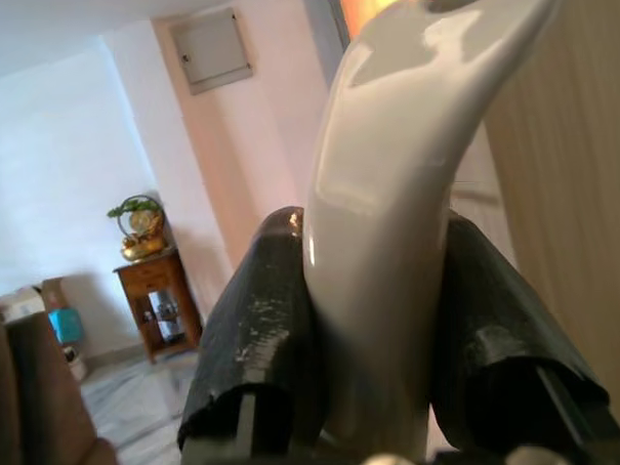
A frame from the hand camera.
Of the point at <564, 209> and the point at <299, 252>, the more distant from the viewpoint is the point at <564, 209>.
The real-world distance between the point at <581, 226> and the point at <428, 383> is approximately 93.4 centimeters.
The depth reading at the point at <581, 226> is 83.5 centimeters.
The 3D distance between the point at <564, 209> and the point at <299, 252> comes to 92.2 centimeters.
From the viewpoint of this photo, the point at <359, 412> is 6.8 centimeters away.
